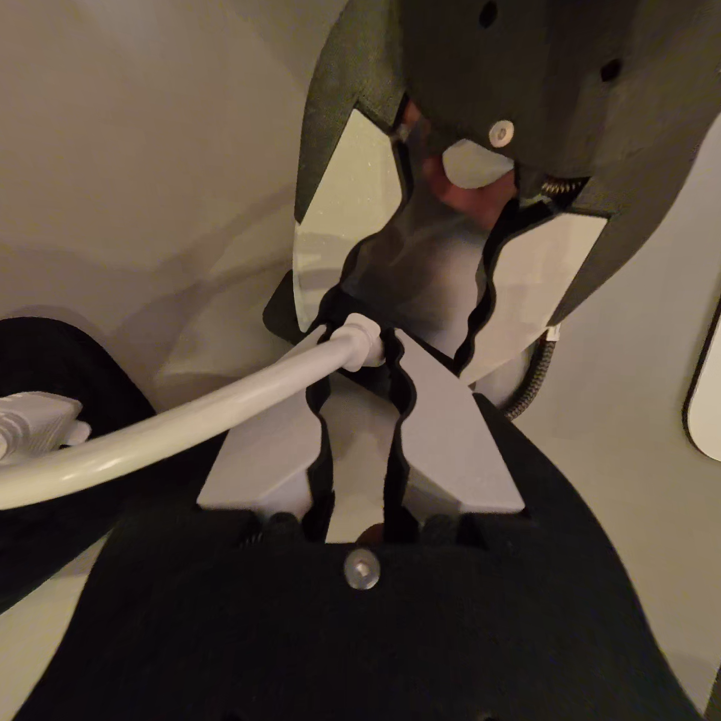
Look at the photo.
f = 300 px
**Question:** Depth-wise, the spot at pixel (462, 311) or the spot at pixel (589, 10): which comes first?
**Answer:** the spot at pixel (589, 10)

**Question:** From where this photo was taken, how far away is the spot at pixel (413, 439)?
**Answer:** ~7.8 cm

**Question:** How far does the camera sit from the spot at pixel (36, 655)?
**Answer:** ~17.8 cm

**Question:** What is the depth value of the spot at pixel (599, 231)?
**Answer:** ~9.2 cm

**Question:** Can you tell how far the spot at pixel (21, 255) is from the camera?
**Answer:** ~17.0 cm

